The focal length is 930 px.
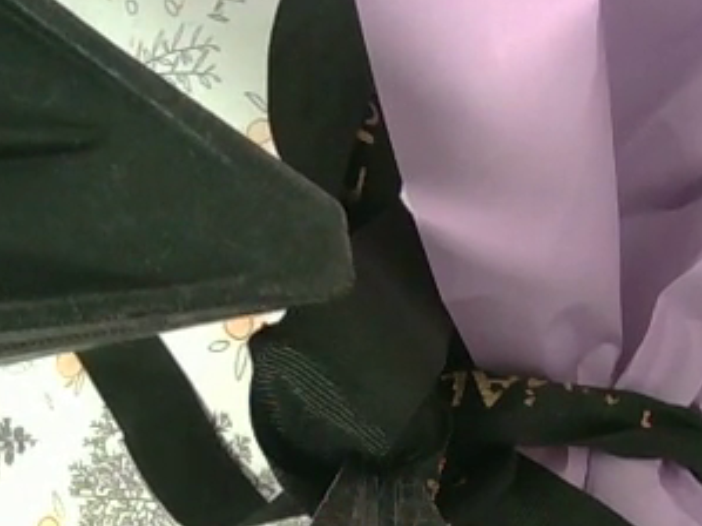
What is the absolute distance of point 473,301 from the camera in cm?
17.0

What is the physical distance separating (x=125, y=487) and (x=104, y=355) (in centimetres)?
4.1

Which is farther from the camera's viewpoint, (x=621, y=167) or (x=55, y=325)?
(x=621, y=167)

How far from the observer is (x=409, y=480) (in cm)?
13.2

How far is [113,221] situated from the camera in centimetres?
11.8

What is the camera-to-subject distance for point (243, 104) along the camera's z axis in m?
0.29

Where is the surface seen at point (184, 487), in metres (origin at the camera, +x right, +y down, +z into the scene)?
(-0.049, 0.066, 0.268)

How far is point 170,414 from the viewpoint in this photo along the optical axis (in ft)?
0.90

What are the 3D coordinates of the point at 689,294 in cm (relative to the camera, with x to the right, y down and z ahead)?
(6.5, 0.6, 17.6)

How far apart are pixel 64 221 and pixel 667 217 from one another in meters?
0.13

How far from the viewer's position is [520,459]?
0.18 m

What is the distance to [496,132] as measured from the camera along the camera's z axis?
6.06 inches

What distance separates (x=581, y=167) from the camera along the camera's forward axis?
0.15 m

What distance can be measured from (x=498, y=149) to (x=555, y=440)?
60 mm

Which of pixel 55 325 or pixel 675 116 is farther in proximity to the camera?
pixel 675 116

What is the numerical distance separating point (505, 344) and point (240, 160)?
0.08 metres

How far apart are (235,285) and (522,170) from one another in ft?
0.20

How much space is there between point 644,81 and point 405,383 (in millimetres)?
73

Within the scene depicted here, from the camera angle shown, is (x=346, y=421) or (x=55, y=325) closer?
(x=55, y=325)

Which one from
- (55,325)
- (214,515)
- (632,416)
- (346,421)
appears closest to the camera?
(55,325)

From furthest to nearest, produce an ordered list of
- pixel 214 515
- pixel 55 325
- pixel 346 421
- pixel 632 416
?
pixel 214 515, pixel 632 416, pixel 346 421, pixel 55 325

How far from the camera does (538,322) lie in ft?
0.56

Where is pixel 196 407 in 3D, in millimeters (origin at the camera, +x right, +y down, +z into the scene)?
(-46, 43, 273)
